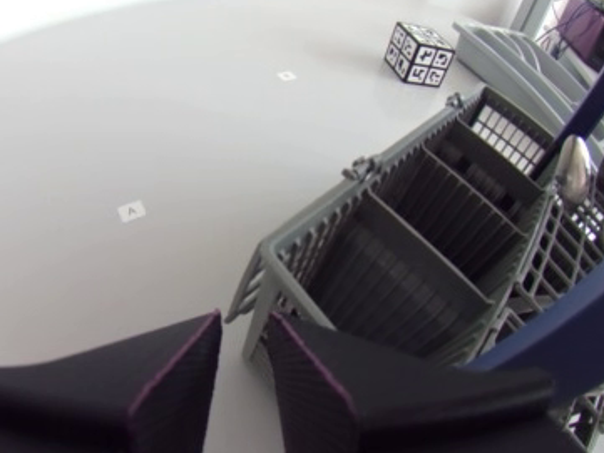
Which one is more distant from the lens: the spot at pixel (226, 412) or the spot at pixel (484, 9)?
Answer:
spot at pixel (484, 9)
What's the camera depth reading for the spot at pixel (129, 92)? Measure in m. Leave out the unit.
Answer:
0.326
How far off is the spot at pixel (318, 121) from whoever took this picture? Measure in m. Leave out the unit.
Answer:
0.354
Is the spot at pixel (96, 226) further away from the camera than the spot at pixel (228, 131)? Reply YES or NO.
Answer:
NO
